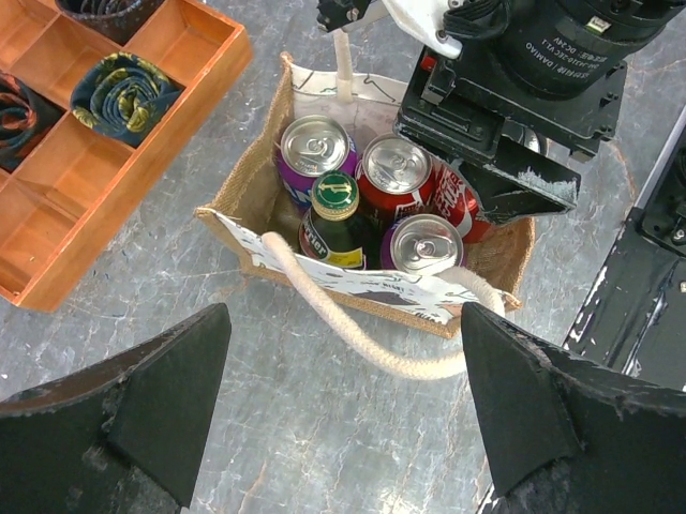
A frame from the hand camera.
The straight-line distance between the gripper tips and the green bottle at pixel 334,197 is 10.6cm.
